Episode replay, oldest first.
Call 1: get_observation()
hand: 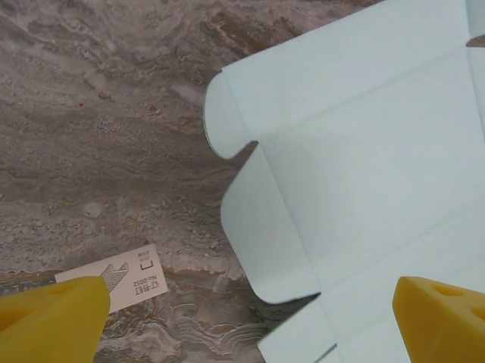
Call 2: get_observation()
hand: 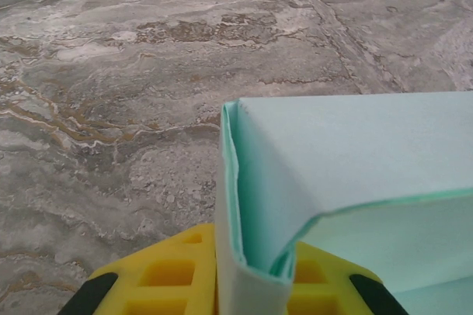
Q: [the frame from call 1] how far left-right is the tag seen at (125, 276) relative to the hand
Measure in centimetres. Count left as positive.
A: +7.2
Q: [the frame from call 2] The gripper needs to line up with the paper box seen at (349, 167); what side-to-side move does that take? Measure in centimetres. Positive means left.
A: -2.6
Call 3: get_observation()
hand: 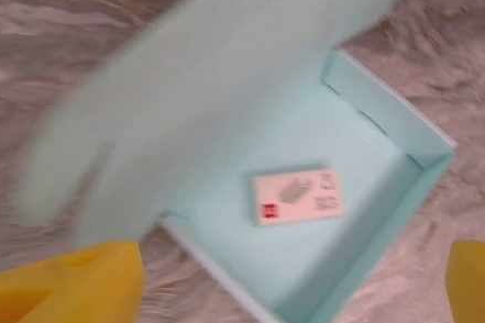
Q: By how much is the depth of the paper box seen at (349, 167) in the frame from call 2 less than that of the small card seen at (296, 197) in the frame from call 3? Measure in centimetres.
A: 20.3
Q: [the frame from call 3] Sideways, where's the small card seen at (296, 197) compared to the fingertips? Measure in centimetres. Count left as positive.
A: -0.2
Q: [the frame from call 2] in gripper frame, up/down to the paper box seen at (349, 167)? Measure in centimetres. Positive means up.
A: +3.5
